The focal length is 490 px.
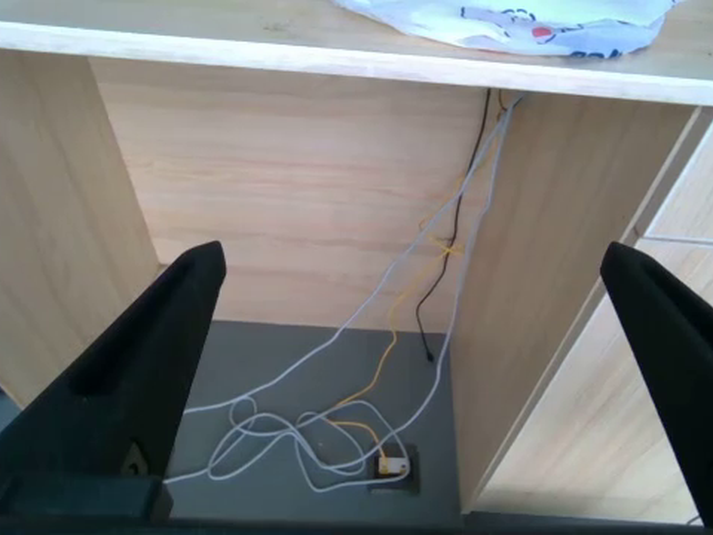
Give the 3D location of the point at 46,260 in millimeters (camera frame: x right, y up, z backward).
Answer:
(-510, 10, -807)

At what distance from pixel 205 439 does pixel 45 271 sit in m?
0.573

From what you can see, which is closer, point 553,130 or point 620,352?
point 620,352

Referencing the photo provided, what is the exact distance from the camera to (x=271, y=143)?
91.4 cm

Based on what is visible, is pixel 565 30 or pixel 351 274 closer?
pixel 565 30

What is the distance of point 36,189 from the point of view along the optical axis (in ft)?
2.494

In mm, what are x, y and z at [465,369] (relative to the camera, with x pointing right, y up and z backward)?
(253, -238, -1097)

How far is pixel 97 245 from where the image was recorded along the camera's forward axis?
3.072 ft

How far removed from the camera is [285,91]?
828 mm

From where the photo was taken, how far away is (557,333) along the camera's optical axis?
61.0cm

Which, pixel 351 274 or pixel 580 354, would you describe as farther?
pixel 351 274

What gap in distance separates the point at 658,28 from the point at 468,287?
0.764m

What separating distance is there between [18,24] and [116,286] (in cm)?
71.9

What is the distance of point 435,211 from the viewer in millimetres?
996

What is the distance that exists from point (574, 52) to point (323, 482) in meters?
1.032

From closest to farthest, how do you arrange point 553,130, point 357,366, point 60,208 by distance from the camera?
point 553,130
point 60,208
point 357,366

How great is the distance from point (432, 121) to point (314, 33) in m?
0.483

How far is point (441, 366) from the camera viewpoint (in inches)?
50.59

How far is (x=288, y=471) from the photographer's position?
1.126 m

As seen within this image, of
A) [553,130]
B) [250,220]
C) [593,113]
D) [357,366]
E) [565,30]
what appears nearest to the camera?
[565,30]

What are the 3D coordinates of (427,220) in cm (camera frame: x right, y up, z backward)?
(15.1, 9.8, -101.9)

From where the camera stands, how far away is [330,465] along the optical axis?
1129mm

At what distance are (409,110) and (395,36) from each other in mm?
448
